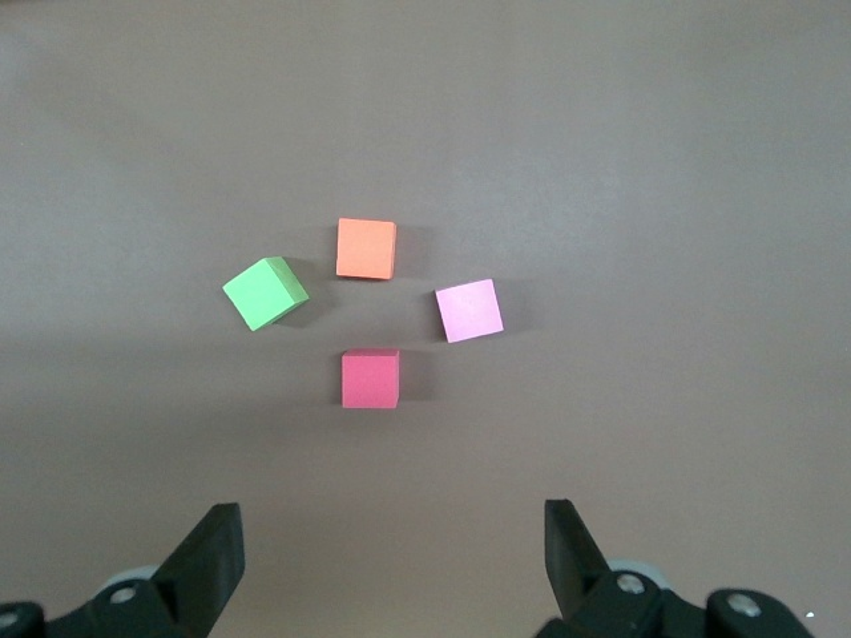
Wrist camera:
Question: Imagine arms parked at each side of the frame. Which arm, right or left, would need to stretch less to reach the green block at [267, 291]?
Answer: Left

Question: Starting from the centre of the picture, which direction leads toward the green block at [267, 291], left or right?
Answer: Left

